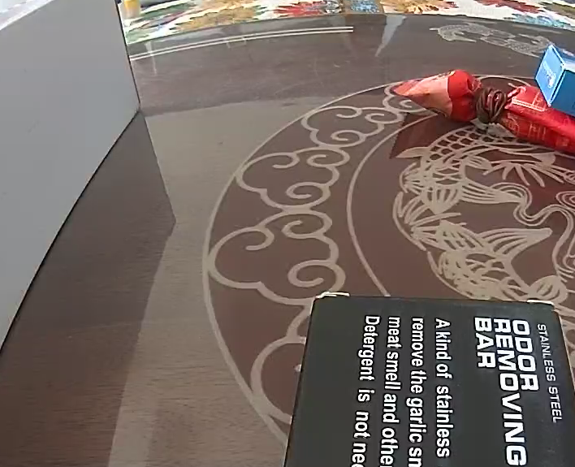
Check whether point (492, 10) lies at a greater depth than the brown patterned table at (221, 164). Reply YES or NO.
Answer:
YES
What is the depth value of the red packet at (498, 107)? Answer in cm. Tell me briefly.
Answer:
About 23.2 centimeters.
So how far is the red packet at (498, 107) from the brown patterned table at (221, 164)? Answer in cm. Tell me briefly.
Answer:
Around 13.7 centimeters, point to point.
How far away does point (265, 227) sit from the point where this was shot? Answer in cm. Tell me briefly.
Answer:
19.7 centimeters from the camera.
